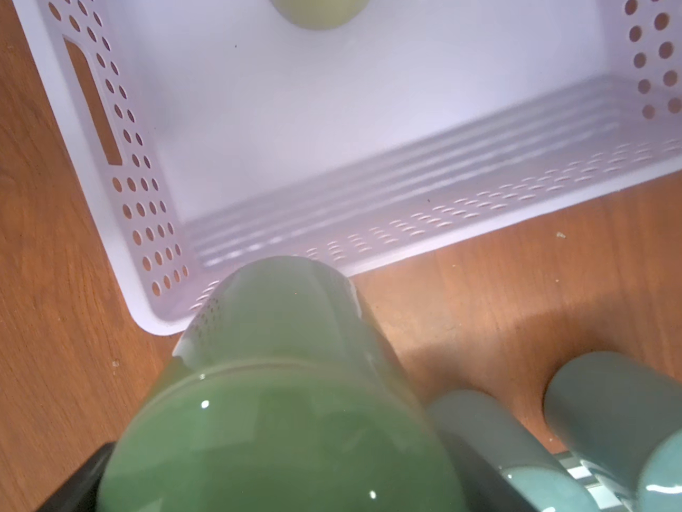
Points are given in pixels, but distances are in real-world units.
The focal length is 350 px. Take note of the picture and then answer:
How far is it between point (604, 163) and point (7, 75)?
40.2 centimetres

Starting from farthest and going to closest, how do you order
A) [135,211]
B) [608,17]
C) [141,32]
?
1. [608,17]
2. [141,32]
3. [135,211]

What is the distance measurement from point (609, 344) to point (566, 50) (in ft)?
0.66

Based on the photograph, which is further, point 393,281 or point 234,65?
point 393,281

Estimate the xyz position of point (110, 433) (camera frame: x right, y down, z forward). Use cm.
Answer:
(-19.7, 14.2, 27.7)

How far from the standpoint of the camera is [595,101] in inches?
10.64

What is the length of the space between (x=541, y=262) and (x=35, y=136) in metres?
0.39

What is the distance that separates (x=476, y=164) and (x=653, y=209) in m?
0.13

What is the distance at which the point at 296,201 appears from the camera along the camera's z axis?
26.2 cm

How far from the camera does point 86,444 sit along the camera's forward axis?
277 mm

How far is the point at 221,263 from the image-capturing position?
26.3 centimetres

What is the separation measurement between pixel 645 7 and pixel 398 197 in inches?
6.97

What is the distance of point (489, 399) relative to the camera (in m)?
0.29

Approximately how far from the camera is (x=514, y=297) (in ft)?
0.96

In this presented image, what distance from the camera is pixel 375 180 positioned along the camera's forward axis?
0.27 meters

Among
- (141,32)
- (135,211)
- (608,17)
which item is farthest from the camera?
(608,17)

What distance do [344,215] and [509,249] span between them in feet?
0.40

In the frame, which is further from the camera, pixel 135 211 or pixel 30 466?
pixel 30 466

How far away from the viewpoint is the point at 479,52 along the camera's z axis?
0.26 metres

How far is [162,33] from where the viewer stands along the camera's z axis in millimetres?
232

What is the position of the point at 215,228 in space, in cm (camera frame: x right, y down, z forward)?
(-9.7, -1.9, 25.9)

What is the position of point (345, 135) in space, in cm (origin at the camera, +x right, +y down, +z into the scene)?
(0.1, -8.1, 25.7)
